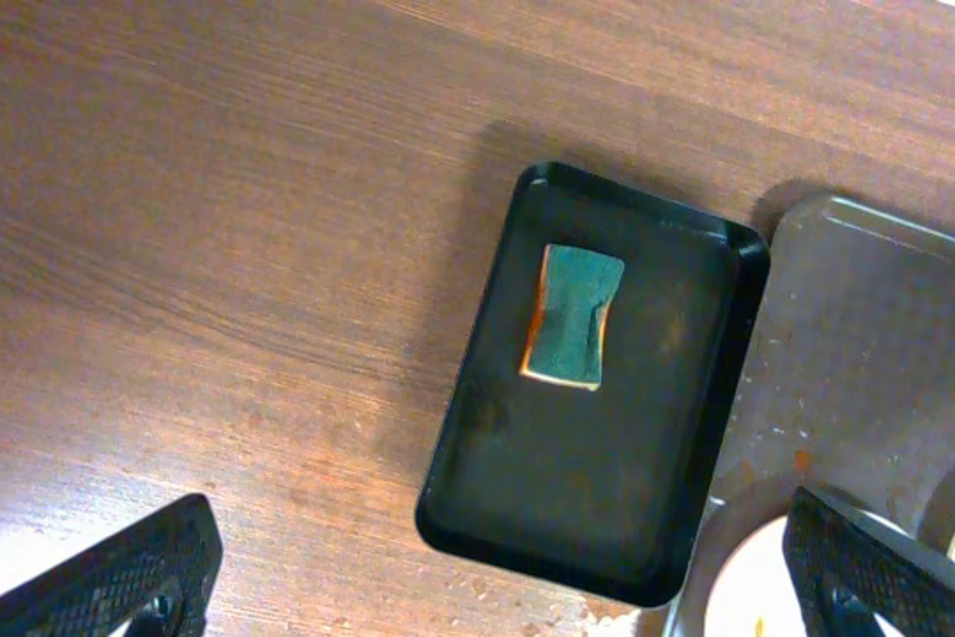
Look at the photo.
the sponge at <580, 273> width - 0.050m
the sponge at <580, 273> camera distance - 0.403m
